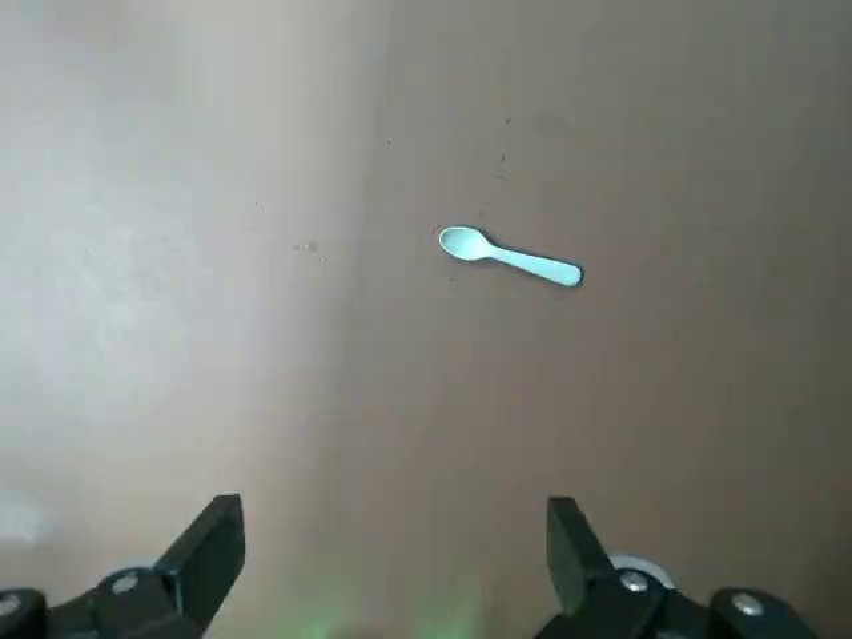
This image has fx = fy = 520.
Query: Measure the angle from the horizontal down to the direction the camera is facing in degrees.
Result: 77°.
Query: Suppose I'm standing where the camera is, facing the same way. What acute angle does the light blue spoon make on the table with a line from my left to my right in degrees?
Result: 14°.
